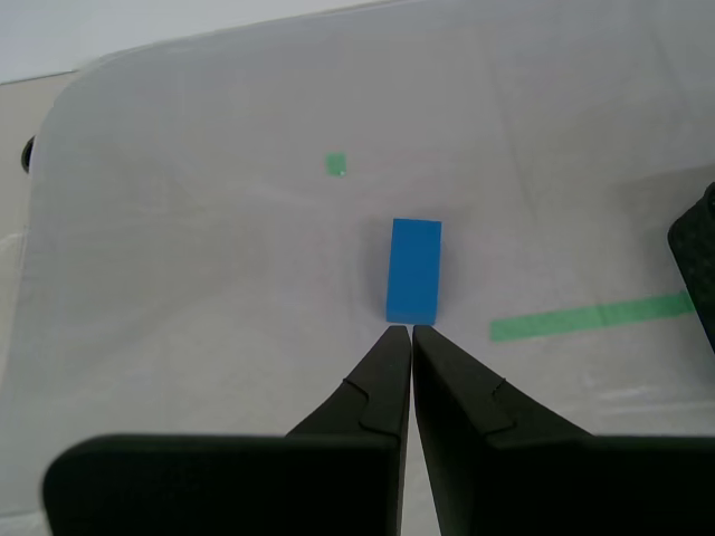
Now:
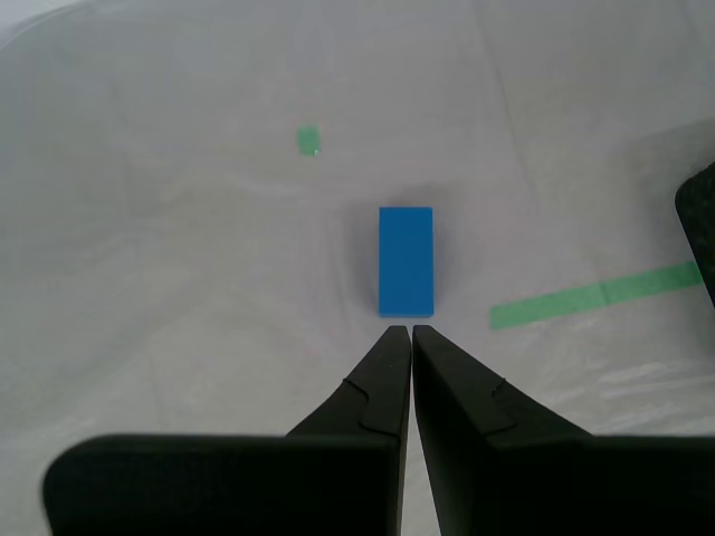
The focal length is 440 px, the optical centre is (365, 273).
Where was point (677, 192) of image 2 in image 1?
[670, 229]
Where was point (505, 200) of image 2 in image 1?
[509, 225]
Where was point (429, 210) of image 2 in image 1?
[438, 224]
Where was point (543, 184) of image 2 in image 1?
[545, 214]
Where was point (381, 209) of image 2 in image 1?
[395, 220]
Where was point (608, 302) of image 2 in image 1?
[604, 323]
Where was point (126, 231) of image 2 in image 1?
[161, 230]
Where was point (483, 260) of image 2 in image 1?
[486, 277]
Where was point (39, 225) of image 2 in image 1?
[85, 219]
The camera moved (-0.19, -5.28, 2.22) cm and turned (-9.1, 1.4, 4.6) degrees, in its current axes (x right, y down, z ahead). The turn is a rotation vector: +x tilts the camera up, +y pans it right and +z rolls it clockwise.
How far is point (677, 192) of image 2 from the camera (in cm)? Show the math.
Match in image 1: (670, 229)
Lens distortion: small
With the camera's turn undone = (670, 229) rotated by (9.1, -1.4, -4.6) degrees = (657, 133)
Shift in y = 133 - 192 = -59 px
Pixels from centre = 133 - 273 = -140 px
Depth = (focal length * move down - pixels from centre * move ahead) / shift = (440 * (-5.28) - (-140) * 2.22) / (-59) = (-2323.2 - (-310.8)) / (-59) = -2012.4 / (-59) = 34.1 cm
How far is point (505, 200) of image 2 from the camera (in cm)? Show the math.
Match in image 1: (509, 225)
Lens distortion: small
With the camera's turn undone = (509, 225) rotated by (9.1, -1.4, -4.6) degrees = (494, 142)
Shift in y = 142 - 200 = -58 px
Pixels from centre = 142 - 273 = -131 px
Depth = (focal length * move down - pixels from centre * move ahead) / shift = (440 * (-5.28) - (-131) * 2.22) / (-58) = (-2323.2 - (-290.82)) / (-58) = -2032.38 / (-58) = 35.0 cm
